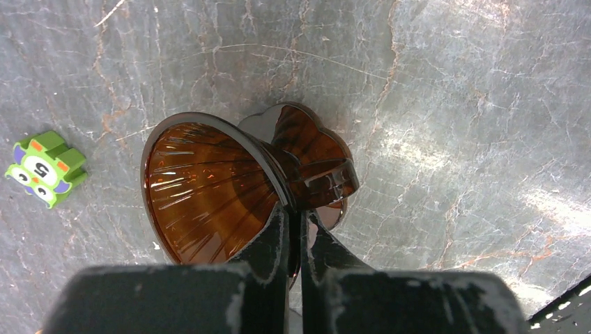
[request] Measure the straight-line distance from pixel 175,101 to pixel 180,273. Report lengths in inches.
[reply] 8.5 inches
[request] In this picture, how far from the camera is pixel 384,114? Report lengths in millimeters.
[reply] 201 millimeters
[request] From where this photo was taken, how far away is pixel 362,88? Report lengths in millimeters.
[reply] 195 millimeters
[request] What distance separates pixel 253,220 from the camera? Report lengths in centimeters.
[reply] 19.6 centimeters
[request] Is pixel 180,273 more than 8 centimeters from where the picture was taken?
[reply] no
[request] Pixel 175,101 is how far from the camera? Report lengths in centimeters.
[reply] 22.5 centimeters
